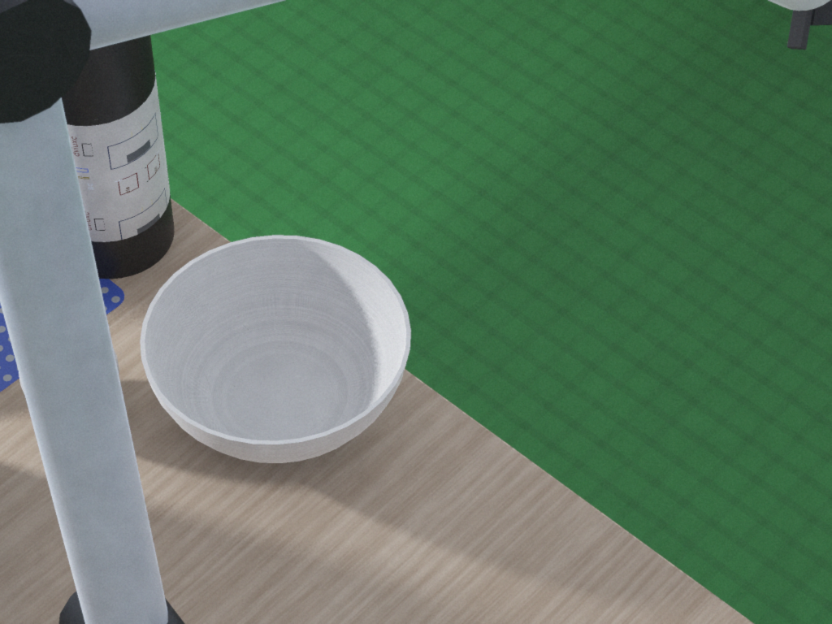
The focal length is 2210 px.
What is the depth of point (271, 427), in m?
1.49
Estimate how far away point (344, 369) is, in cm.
151.9
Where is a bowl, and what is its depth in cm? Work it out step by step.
Pixel: (275, 347)
Endpoints: (156, 396), (401, 298)
Size in the image = sqrt((401 - 156)^2 + (396 - 298)^2) = 264 px
Physical size: about 17.9 cm
Depth = focal length * physical size / size in the image = 2210 * 17.9 / 264 = 149.8 cm
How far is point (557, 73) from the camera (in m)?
2.91
